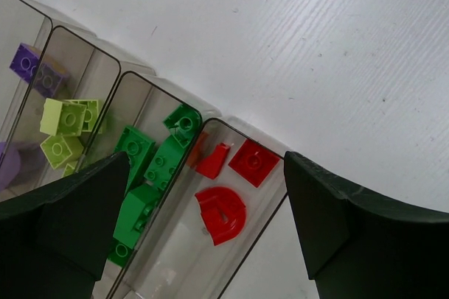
Does the TCP fall short of the tray at x=7, y=26 after 0.3 meters along its heading?
A: Yes
B: No
Answer: B
Tell me the sideways distance I'd have to cover to line up with the tray at x=7, y=26.
A: 0.230 meters left
B: 0.230 meters right
Answer: A
